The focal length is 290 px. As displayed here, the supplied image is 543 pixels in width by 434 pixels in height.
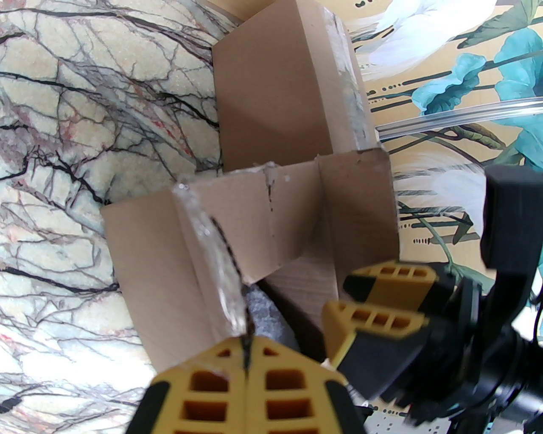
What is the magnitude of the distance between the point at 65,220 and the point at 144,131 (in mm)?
134

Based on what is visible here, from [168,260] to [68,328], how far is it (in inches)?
6.74

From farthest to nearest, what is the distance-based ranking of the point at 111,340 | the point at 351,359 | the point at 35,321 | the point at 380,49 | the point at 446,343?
the point at 380,49 → the point at 111,340 → the point at 35,321 → the point at 351,359 → the point at 446,343

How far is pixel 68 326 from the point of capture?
222 millimetres

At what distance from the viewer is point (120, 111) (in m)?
0.281

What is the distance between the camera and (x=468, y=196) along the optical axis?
595 mm

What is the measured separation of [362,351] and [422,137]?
828 mm

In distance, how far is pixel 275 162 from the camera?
0.989 feet

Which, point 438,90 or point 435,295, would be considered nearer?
point 435,295

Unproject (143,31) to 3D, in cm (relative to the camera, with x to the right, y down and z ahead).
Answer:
(-13.6, -23.4, 30.0)

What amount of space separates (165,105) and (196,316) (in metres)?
0.258

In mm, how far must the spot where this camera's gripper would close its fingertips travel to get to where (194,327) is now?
85

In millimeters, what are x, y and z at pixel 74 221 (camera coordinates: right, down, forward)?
(-170, 13, 242)

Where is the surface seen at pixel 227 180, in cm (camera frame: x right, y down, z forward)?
(-1.0, -1.5, 15.8)

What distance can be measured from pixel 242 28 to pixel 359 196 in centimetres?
27.6

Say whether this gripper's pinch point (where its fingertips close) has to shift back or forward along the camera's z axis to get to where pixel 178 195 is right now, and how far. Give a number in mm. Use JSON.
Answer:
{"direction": "forward", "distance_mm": 47}

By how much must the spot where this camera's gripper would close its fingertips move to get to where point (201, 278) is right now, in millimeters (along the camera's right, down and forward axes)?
(-18, -10, 50)

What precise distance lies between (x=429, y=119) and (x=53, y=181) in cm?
90.0

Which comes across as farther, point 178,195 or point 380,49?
point 380,49

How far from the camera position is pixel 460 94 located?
533 mm

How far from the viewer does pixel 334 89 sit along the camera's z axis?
0.264 m

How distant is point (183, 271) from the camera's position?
154mm

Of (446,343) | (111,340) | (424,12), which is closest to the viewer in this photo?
(446,343)

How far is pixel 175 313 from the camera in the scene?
0.179 metres

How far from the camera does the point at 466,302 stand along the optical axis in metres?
0.112

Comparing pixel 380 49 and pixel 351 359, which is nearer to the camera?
pixel 351 359

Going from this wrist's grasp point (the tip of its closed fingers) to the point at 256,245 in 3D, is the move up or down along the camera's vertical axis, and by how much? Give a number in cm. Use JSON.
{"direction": "up", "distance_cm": 2.3}
